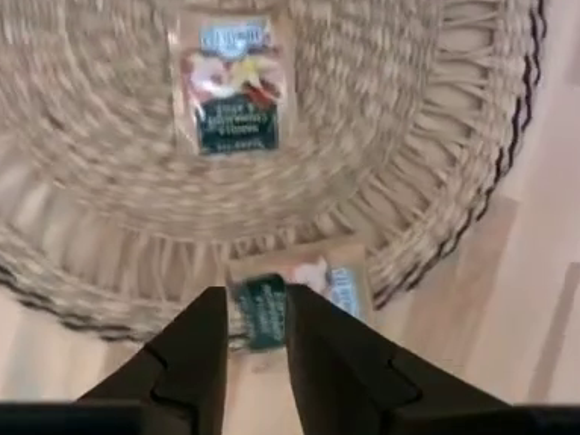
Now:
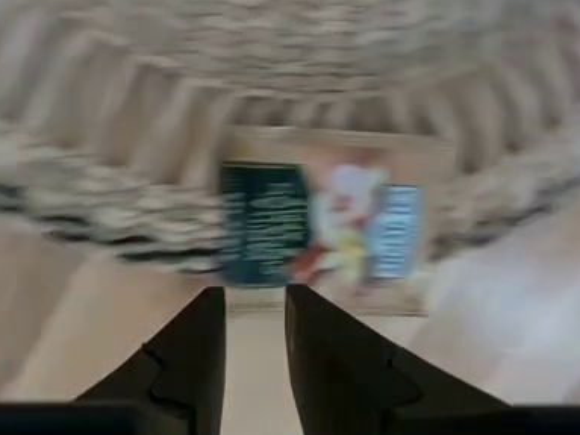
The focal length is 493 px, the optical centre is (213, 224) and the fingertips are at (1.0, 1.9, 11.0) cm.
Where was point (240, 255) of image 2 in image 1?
[257, 330]
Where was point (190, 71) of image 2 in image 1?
[201, 239]
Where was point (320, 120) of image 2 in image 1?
[280, 243]
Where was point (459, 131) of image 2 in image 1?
[369, 224]
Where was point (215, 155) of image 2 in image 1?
[226, 279]
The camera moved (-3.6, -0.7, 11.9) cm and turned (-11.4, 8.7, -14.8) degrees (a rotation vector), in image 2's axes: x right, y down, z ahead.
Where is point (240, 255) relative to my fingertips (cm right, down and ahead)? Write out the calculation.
In image 1: (257, 330)
Lens distortion: small
Corrected for the turn = (257, 330) rotated by (11.4, -8.7, 14.8) degrees = (167, 229)
Shift in x = 167 - 240 = -73 px
Pixels from centre = 167 - 213 = -46 px
Depth = (focal length * move right - pixels from centre * move ahead) / shift = (493 * (-3.6) - (-46) * 11.9) / (-73) = (-1774.8 - (-547.4)) / (-73) = -1227.4 / (-73) = 16.8 cm
Right of the camera = (x - centre x) * depth / focal length = (240 - 213) * 16.8 / 493 = 0.9 cm
Down from the camera = (y - centre y) * depth / focal length = (255 - 224) * 16.8 / 493 = 1.1 cm
Offset = (right, down, depth) - fingertips = (0.9, 1.1, 16.8) - (1.0, 1.9, 11.0) = (-0.1, -0.8, 5.8) cm
Between the fingers? no
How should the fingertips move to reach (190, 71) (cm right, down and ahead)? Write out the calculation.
In image 1: (201, 239)
Lens distortion: small
Corrected for the turn = (201, 239) rotated by (11.4, -8.7, 14.8) degrees = (134, 127)
Shift in x = 134 - 190 = -56 px
Pixels from centre = 134 - 213 = -79 px
Depth = (focal length * move right - pixels from centre * move ahead) / shift = (493 * (-3.6) - (-79) * 11.9) / (-56) = (-1774.8 - (-940.1)) / (-56) = -834.7 / (-56) = 14.9 cm
Right of the camera = (x - centre x) * depth / focal length = (190 - 213) * 14.9 / 493 = -0.7 cm
Down from the camera = (y - centre y) * depth / focal length = (71 - 224) * 14.9 / 493 = -4.6 cm
Offset = (right, down, depth) - fingertips = (-0.7, -4.6, 14.9) - (1.0, 1.9, 11.0) = (-1.7, -6.5, 3.9) cm
Between the fingers? no
